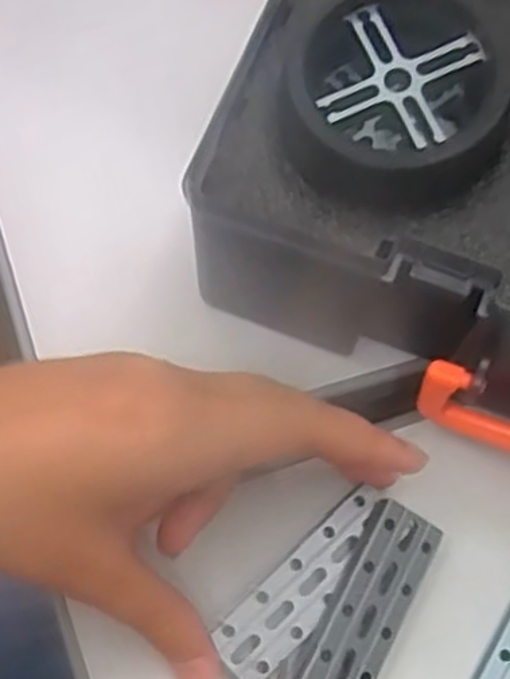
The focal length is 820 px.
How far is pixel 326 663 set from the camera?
0.252 m

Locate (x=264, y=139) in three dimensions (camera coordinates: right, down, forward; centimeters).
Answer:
(0.2, -6.0, 26.6)

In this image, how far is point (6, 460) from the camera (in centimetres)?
21.9

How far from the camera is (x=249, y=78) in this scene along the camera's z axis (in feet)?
0.895

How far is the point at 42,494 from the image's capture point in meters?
0.219

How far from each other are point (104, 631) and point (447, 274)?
0.160 meters

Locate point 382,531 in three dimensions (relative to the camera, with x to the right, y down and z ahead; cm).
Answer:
(4.2, 6.5, 26.8)

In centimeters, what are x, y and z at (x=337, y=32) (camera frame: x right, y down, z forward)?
(2.4, -9.0, 26.4)

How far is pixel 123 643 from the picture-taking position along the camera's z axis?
265mm

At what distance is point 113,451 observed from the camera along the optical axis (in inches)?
8.73

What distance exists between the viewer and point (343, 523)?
277 mm

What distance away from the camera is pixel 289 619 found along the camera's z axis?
26.3cm

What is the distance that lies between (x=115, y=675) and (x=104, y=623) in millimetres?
18

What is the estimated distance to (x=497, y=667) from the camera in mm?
263

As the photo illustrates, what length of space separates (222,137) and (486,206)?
0.272ft

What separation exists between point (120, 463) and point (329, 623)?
92 mm
